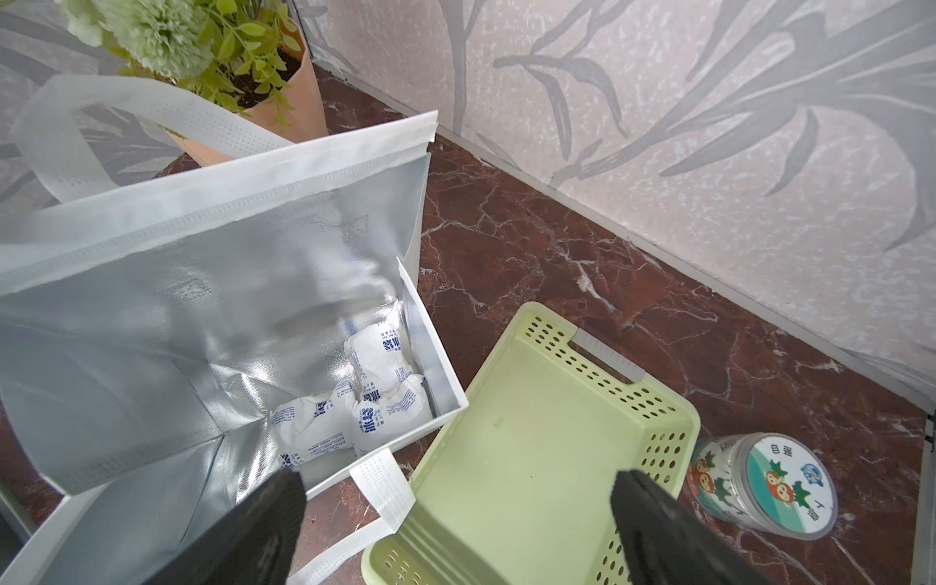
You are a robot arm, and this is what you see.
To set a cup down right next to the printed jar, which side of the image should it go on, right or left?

right

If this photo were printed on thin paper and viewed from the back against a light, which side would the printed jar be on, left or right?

left

